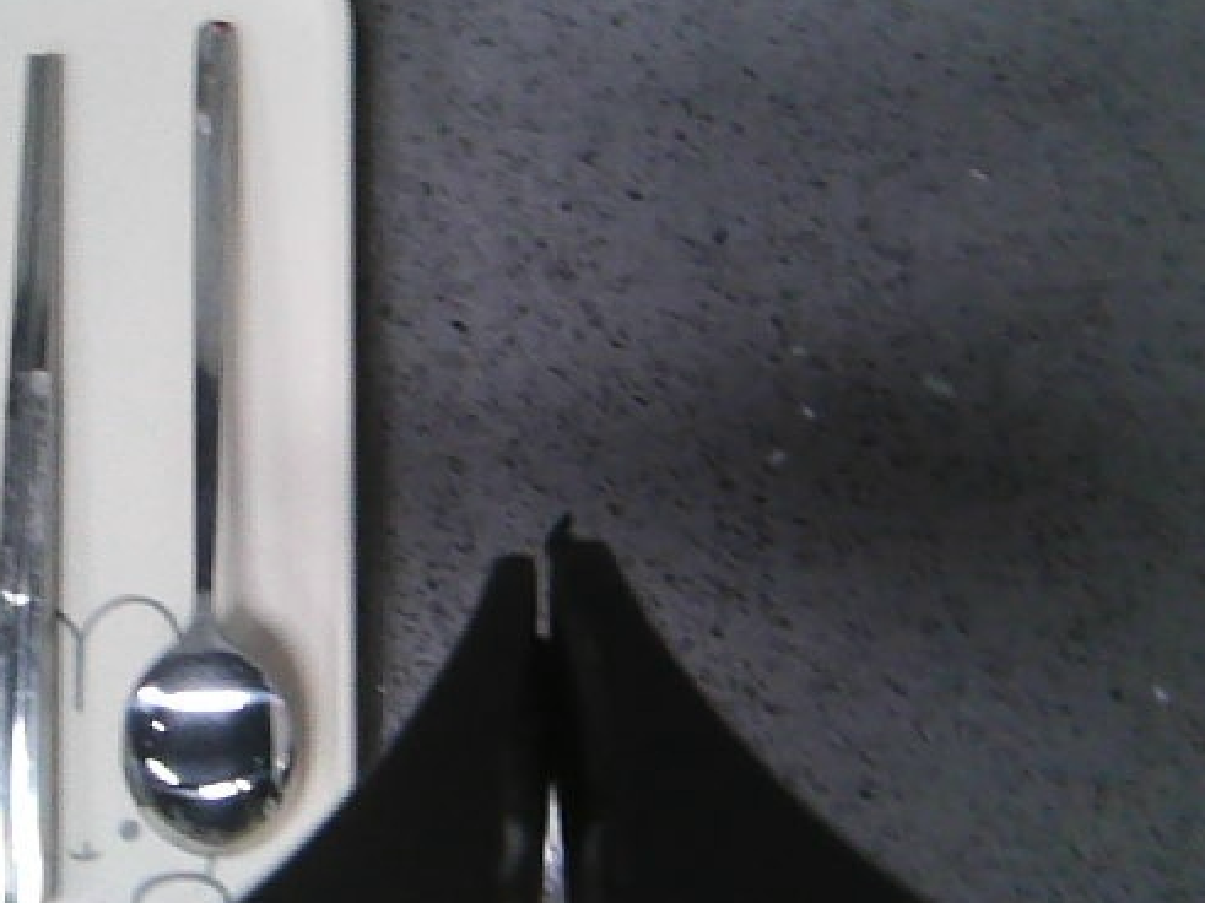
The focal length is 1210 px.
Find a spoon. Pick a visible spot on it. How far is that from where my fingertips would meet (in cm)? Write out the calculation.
Where the fingertips would meet: pixel (560, 641), depth ≈ 11.7 cm
Spoon: pixel (207, 725), depth ≈ 25.8 cm
Forward = object depth − fingertip depth = 25.8 − 11.7 = 14.1 cm
Right of the fingertips ≈ -7.1 cm
Down from the fingertips ≈ 5.6 cm
Total distance = √(forward² + right² + down²) = √(14.1² + (-7.1)² + 5.6²) = 16.8 cm
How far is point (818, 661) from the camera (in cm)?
25.8
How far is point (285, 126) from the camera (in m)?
0.280
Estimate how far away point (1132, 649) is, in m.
0.255
